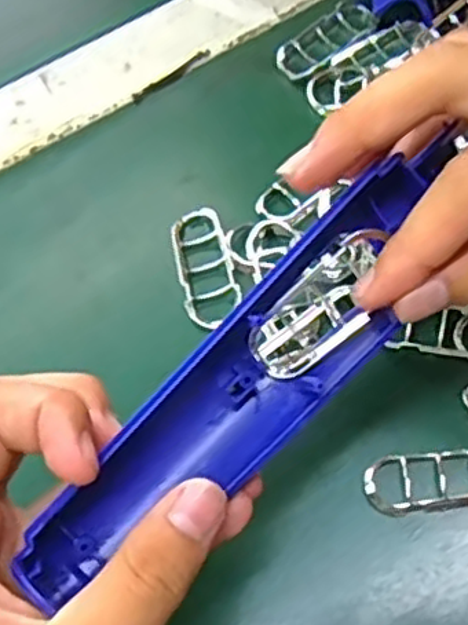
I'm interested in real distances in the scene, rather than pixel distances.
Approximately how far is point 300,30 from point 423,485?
0.705 ft

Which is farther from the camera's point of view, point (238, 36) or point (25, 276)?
point (238, 36)

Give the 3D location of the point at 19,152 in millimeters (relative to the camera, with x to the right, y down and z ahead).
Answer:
(-92, -69, 372)

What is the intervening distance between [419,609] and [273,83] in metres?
0.23

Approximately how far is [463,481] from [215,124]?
0.19 meters

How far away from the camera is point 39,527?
212 millimetres

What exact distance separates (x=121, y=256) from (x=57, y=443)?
15.1 cm

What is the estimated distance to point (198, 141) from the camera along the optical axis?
36.5cm

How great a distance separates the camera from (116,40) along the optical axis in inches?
15.45

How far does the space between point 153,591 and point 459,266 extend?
116 mm

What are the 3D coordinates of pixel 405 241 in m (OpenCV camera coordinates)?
(0.045, -0.019, 0.215)

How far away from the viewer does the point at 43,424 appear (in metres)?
0.21

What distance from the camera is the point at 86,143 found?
0.37 m

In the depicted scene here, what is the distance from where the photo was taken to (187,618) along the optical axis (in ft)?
0.92

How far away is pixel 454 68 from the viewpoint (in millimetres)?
213

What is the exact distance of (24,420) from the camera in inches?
8.34

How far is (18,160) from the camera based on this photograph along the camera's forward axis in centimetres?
37.1

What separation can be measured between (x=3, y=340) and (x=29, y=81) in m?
0.13

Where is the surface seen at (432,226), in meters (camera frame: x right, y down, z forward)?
(0.051, -0.022, 0.210)
